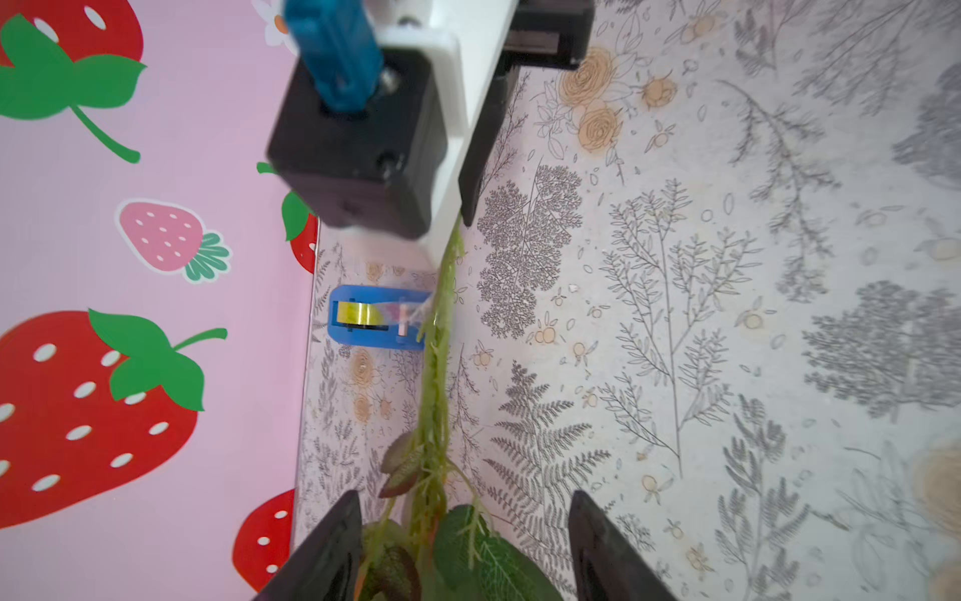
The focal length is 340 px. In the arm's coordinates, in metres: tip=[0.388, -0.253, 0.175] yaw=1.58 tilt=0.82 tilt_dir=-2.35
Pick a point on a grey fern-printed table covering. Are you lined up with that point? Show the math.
Grey fern-printed table covering: pixel (705, 343)
Going straight down, the gripper lands at: (616, 408)
Gap right in the picture ≈ 0.050 m
Gap up in the picture ≈ 0.040 m
Picture right, in the arm's axes = (cos(yaw), sin(yaw)) = (cos(1.58), sin(1.58)) = (-0.009, 1.000)
Picture up, in the arm's axes = (-sin(yaw), cos(yaw)) = (-1.000, -0.009)
Move = gap right * picture right + gap up * picture up = 0.050 * (-0.009, 1.000) + 0.040 * (-1.000, -0.009) = (-0.040, 0.050) m
New position = tip + move = (0.388, -0.253) + (-0.040, 0.050) = (0.348, -0.203) m
Length of the move = sqrt((-0.040)^2 + 0.050^2) = 0.064 m
Lined up (within 0.02 m)? 0.064 >= 0.02, so no
